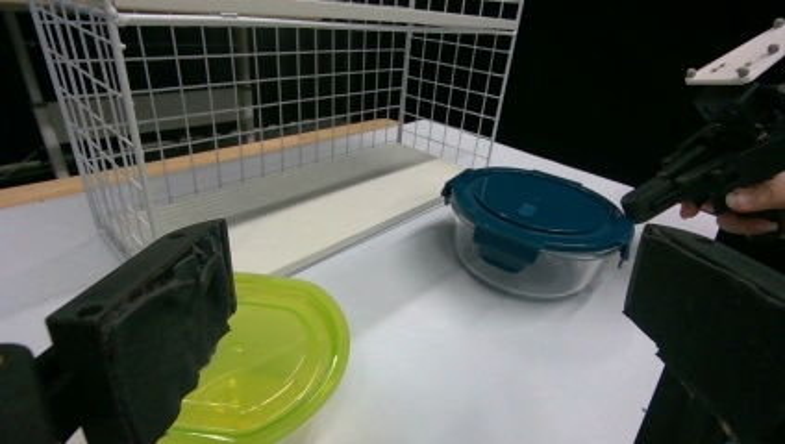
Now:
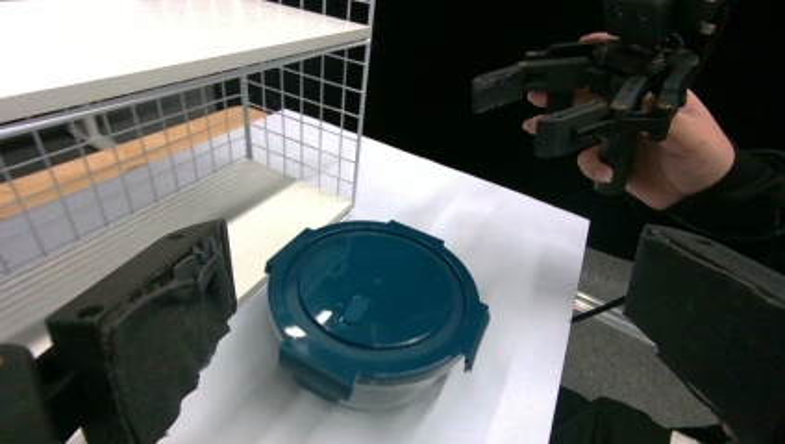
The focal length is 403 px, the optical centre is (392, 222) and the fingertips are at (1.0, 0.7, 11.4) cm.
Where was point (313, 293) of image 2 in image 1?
[488, 199]
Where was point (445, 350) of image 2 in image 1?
[601, 237]
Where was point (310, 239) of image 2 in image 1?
[474, 172]
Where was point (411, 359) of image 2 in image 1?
[580, 241]
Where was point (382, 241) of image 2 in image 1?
[532, 179]
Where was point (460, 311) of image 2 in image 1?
[609, 221]
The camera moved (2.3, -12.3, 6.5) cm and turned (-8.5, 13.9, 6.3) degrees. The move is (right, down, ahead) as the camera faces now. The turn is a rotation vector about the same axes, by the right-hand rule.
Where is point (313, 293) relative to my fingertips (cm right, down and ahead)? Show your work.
In image 1: (488, 199)
Lens distortion: small
With the camera's turn undone = (488, 199) rotated by (8.5, -13.9, -6.3) degrees = (383, 134)
Shift in y = 134 − 293 = -159 px
Pixels from centre = 134 − 222 = -88 px
Depth = (focal length × move down − pixels from centre × move ahead) / shift = (403 × (-12.3) − (-88) × 6.5) / (-159) = (-4956.9 − (-572)) / (-159) = -4384.9 / (-159) = 27.6 cm
Right of the camera = (x − centre x) × depth / focal length = (313 − 392) × 27.6 / 403 = -5.4 cm
Down from the camera = (y − centre y) × depth / focal length = (293 − 222) × 27.6 / 403 = 4.9 cm
Offset = (right, down, depth) − fingertips = (-5.4, 4.9, 27.6) − (1.0, 0.7, 11.4) = (-6.4, 4.2, 16.2) cm
Between the fingers? no
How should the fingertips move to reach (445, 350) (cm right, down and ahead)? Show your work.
In image 1: (601, 237)
Lens distortion: small
With the camera's turn undone = (601, 237) rotated by (8.5, -13.9, -6.3) degrees = (487, 162)
Shift in y = 162 − 350 = -188 px
Pixels from centre = 162 − 222 = -60 px
Depth = (focal length × move down − pixels from centre × move ahead) / shift = (403 × (-12.3) − (-60) × 6.5) / (-188) = (-4956.9 − (-390)) / (-188) = -4566.9 / (-188) = 24.3 cm
Right of the camera = (x − centre x) × depth / focal length = (445 − 392) × 24.3 / 403 = 3.2 cm
Down from the camera = (y − centre y) × depth / focal length = (350 − 222) × 24.3 / 403 = 7.7 cm
Offset = (right, down, depth) − fingertips = (3.2, 7.7, 24.3) − (1.0, 0.7, 11.4) = (2.2, 7.0, 12.9) cm
Between the fingers? no
